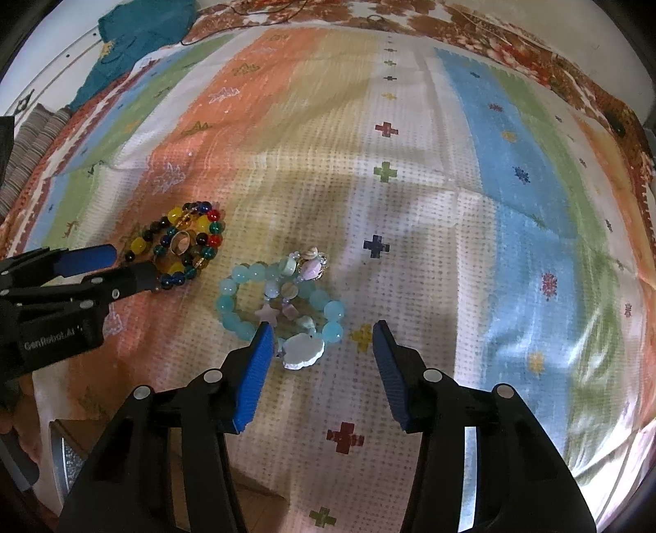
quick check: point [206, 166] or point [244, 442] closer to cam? point [244, 442]
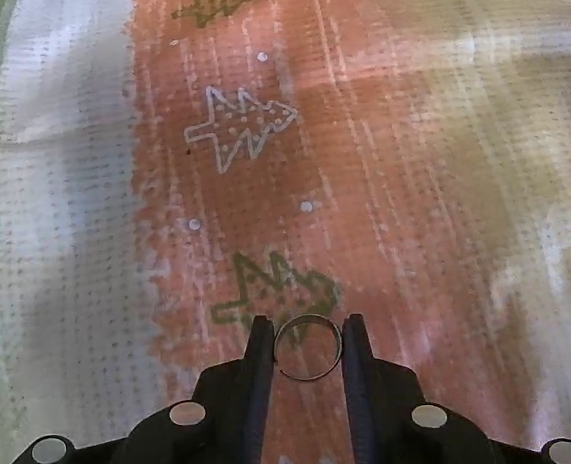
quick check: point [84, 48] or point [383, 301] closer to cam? point [383, 301]
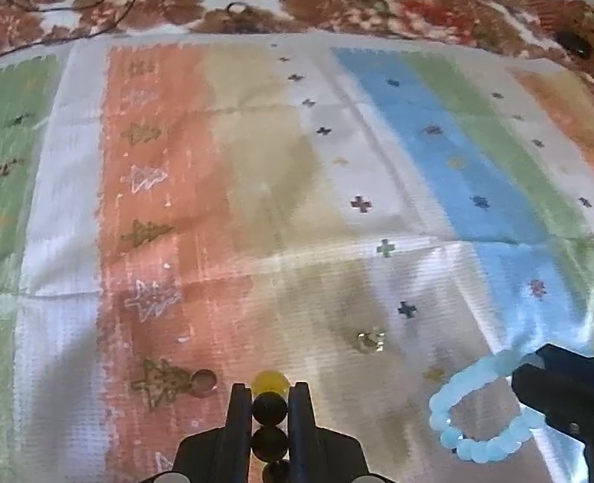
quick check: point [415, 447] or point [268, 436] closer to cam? point [268, 436]
